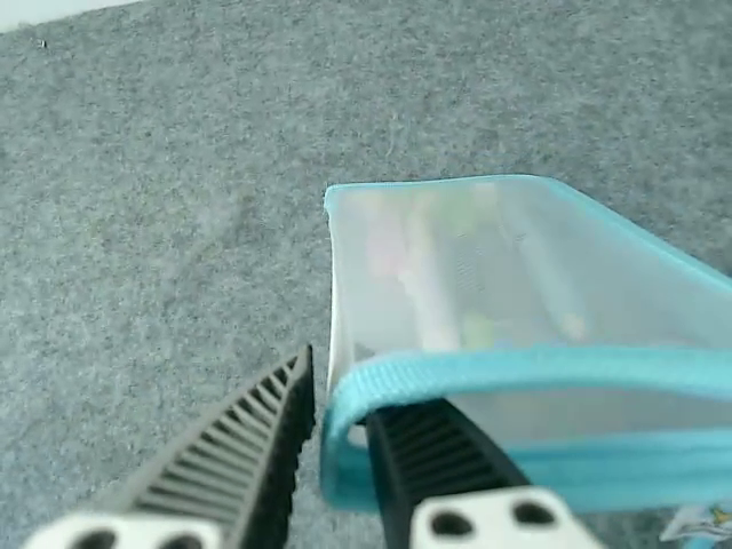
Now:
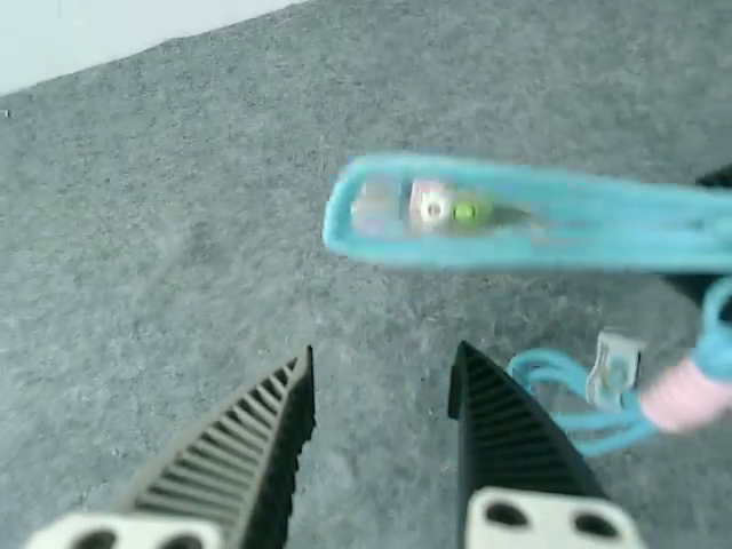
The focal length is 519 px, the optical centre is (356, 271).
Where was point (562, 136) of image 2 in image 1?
[678, 148]
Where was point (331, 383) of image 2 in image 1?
hidden
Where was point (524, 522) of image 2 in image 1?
on the gripper
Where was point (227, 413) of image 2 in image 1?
on the gripper
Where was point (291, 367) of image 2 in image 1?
on the gripper
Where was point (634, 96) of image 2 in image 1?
out of view
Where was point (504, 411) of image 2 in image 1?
on the gripper
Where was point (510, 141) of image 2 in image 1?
[616, 146]
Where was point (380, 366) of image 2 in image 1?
hidden
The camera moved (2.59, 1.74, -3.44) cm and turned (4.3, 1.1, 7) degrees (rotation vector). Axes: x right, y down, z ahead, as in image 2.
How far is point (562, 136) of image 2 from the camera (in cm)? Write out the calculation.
Same point in image 1: (678, 148)
Lens distortion: small
Without the rotation = (678, 148) rotated by (-4.3, -1.1, -7) degrees = (645, 153)
Disparity in x = 645 − 562 = 83 px
Pixels from centre = 645 − 356 = 289 px
Depth = (focal length × move right − pixels from centre × move ahead) / disparity = (519 × 2.59 − 289 × (-3.44)) / 83 = (1344.21 − (-994.16)) / 83 = 2338.37 / 83 = 28.2 cm
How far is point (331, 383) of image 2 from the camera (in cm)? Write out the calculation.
Same point in image 1: hidden, so can't triangulate
Depth ≈ 26.3 cm
